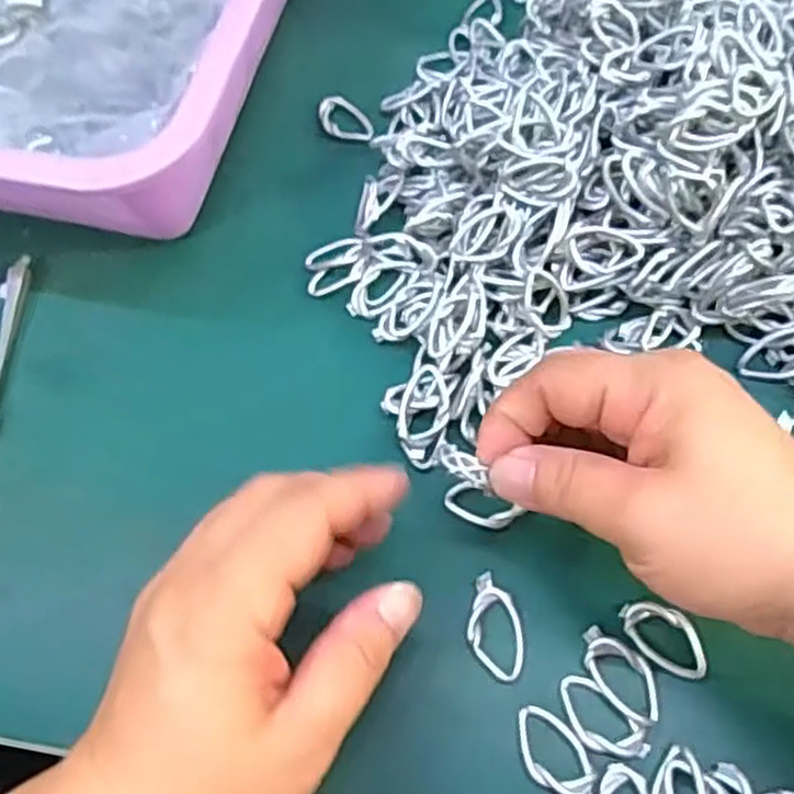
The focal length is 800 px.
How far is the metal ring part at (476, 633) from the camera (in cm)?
28.3
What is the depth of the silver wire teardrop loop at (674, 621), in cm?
28.1
